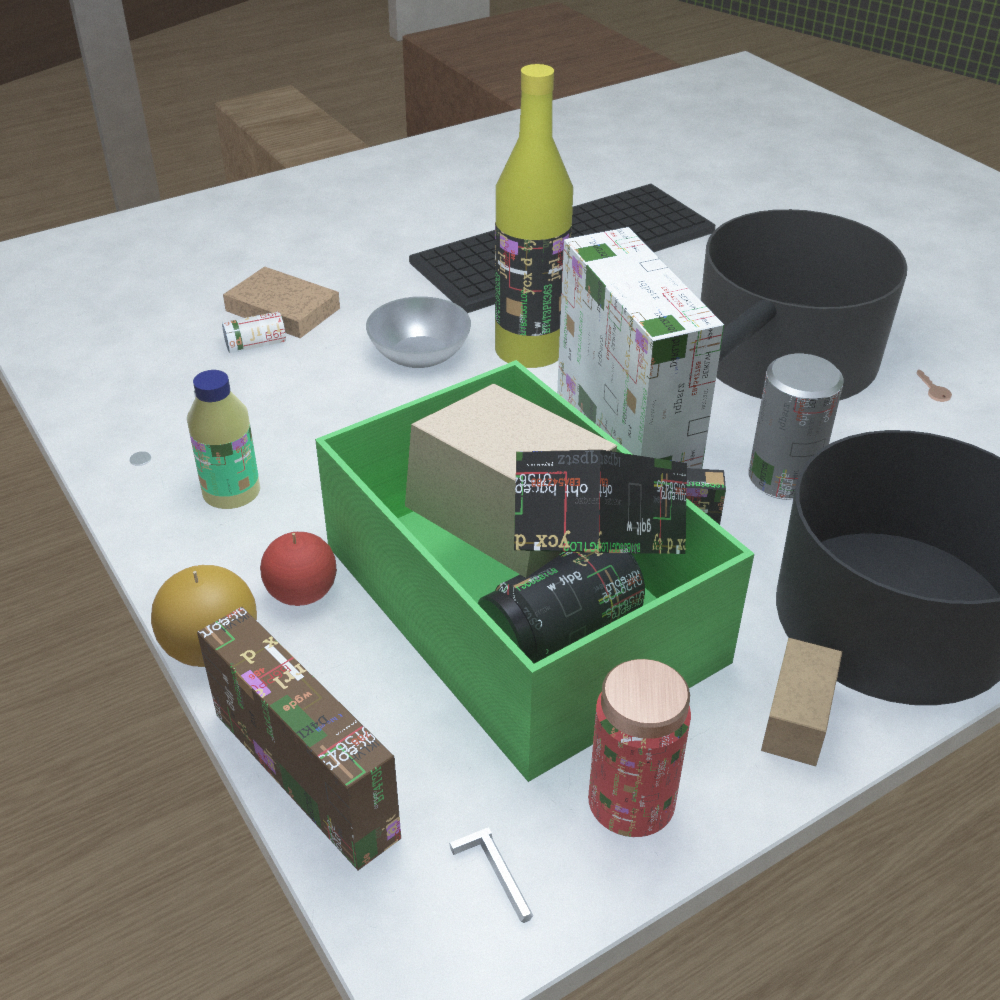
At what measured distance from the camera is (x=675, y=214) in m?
1.48

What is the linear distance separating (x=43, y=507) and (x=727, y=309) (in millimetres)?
1518

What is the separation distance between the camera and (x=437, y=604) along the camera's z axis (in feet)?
2.88

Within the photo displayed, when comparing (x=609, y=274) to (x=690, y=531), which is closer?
(x=690, y=531)

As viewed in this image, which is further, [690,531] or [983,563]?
[983,563]

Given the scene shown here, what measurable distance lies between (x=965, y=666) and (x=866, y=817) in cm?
92.7

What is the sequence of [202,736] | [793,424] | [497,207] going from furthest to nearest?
1. [497,207]
2. [793,424]
3. [202,736]

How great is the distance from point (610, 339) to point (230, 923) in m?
1.03

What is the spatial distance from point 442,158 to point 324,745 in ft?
3.49

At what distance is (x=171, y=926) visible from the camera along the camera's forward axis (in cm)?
159.7

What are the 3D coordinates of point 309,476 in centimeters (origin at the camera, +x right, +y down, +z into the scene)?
(-17.8, -2.2, 111.9)

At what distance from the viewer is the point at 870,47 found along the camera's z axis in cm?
398.7

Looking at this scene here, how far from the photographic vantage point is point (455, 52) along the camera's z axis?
2.14 meters

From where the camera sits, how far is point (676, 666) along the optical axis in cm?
89.5

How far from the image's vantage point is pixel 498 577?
1015mm

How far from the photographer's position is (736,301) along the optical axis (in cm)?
116.8

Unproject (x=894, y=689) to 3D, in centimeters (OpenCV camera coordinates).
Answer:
(30.0, 14.4, 90.9)
